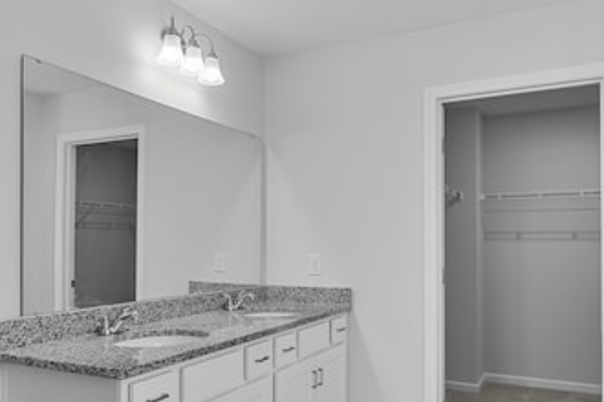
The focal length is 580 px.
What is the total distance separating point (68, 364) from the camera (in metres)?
1.69

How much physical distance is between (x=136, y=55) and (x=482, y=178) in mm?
3608

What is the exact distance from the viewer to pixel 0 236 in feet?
6.15

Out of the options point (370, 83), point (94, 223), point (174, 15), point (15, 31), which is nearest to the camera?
point (15, 31)

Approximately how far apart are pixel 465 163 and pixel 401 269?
7.13ft

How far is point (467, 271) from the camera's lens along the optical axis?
5.02 metres

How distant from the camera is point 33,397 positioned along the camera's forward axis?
1780mm

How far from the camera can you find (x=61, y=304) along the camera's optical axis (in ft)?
6.91

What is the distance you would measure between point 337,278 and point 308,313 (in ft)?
1.32

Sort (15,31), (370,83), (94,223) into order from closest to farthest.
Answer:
(15,31), (94,223), (370,83)

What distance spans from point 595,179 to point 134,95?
3.96 m

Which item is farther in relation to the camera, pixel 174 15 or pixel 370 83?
pixel 370 83

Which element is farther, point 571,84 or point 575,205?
point 575,205

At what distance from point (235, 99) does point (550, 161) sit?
3.04 metres

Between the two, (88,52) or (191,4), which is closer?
(88,52)

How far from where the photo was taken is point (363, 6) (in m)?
3.00

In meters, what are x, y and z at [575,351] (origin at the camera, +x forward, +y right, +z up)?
(4.95, 2.27, -1.27)

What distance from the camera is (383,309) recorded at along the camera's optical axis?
3280 mm

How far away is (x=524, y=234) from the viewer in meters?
5.20

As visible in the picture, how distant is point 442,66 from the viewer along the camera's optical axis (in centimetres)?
324

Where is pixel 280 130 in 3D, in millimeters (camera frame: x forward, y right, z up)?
(3625, -138, 427)

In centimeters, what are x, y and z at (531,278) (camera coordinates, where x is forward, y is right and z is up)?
(515, 197, -69)

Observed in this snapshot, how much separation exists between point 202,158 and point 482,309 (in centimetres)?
323
